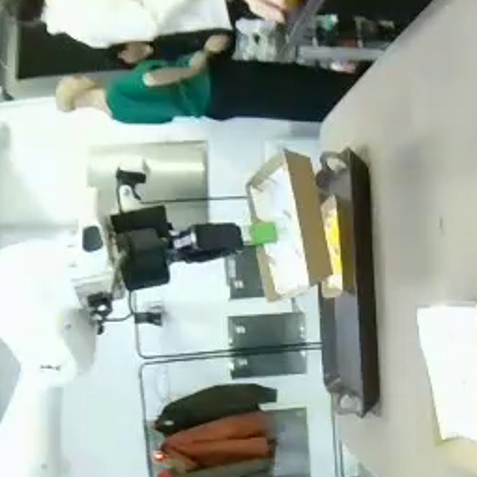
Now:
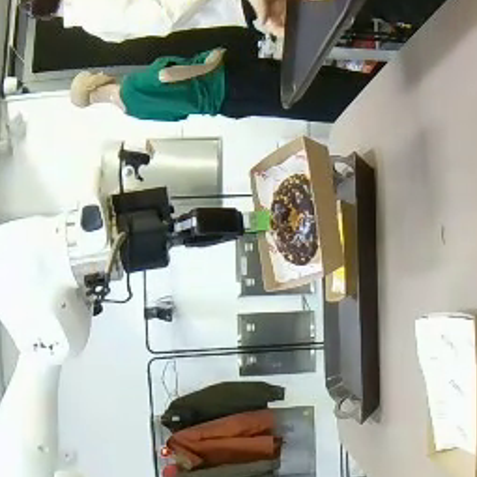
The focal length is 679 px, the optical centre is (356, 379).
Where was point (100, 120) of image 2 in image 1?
[85, 125]
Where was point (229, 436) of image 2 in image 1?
[222, 439]
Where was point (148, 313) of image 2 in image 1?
[138, 318]
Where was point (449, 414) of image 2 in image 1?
[454, 402]
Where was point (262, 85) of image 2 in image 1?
[248, 86]
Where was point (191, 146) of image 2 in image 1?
[177, 150]
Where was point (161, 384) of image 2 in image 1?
[154, 389]
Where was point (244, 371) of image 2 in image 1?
[235, 373]
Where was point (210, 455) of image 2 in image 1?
[204, 458]
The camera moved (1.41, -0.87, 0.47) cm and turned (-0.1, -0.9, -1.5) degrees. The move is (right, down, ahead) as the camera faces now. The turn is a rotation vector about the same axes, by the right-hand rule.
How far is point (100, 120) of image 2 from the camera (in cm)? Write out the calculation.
In image 1: (85, 125)
Lens distortion: too large to triangulate
Depth ≈ 396.3 cm
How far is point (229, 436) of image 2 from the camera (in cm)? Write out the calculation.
In image 1: (222, 439)
Lens distortion: small
Without the rotation = (222, 439) rotated by (0.1, 0.9, 1.5) degrees = (232, 434)
Shift in x = 232 - 229 = 3 px, too small to triangulate
Depth ≈ 434.3 cm
